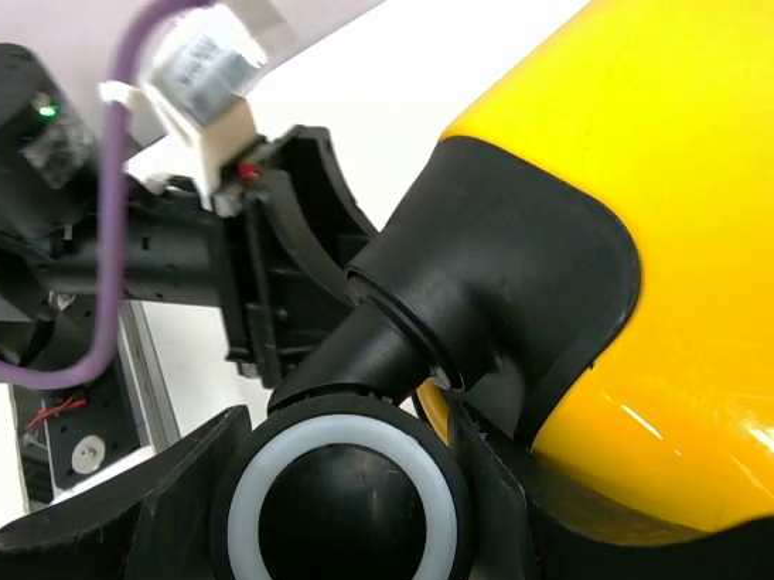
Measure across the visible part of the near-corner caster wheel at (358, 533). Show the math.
True span ≈ 4.8 cm
Endpoints: (212, 533), (470, 533)
Span in the image = 470 - 212 = 258 px
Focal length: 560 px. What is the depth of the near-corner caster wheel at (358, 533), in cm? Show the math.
Distance from the camera = focal length · true span / span in the image = 560 · 4.8 / 258 = 10.4 cm
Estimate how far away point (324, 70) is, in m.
0.558
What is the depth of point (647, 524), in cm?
7.1
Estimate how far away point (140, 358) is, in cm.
45.7
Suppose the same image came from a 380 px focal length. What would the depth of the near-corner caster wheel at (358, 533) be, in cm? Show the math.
Distance from the camera = focal length · true span / span in the image = 380 · 4.8 / 258 = 7.1 cm
